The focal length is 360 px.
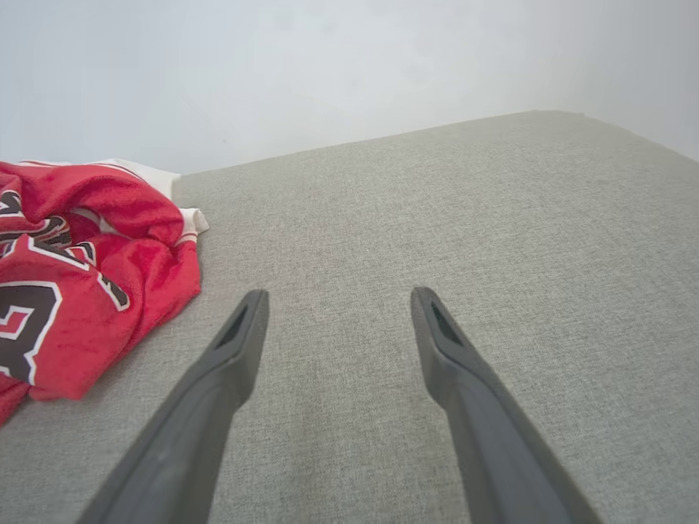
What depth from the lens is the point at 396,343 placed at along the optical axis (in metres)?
0.185

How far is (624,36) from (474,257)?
2.011 ft

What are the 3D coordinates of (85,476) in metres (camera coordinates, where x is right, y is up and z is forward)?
(-0.123, -0.099, 0.155)

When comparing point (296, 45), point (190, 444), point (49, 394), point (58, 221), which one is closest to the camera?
point (190, 444)

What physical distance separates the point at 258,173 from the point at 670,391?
0.375 m

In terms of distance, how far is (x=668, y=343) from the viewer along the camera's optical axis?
166 millimetres

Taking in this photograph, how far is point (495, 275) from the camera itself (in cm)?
21.2

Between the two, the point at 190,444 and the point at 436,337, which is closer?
the point at 190,444

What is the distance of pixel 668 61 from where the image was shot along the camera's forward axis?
1.964ft

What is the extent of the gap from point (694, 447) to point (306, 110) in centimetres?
58.9

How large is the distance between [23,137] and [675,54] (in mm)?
1065

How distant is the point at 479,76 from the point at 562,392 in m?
0.563

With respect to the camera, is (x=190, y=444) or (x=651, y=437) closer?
(x=190, y=444)

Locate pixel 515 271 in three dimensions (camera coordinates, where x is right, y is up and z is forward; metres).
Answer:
(0.099, -0.006, 0.213)

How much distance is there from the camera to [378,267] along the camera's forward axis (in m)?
0.229

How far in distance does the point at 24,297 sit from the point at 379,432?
0.625 ft

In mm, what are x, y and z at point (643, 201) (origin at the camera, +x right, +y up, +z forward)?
(211, 43, 254)

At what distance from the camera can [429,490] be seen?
134 millimetres

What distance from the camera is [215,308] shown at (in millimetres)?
219

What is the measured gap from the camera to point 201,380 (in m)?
0.076

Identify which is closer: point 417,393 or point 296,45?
point 417,393

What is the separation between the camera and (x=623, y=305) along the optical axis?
18.5 cm

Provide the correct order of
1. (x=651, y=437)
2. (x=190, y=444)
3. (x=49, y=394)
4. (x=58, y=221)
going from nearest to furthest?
(x=190, y=444) < (x=651, y=437) < (x=49, y=394) < (x=58, y=221)
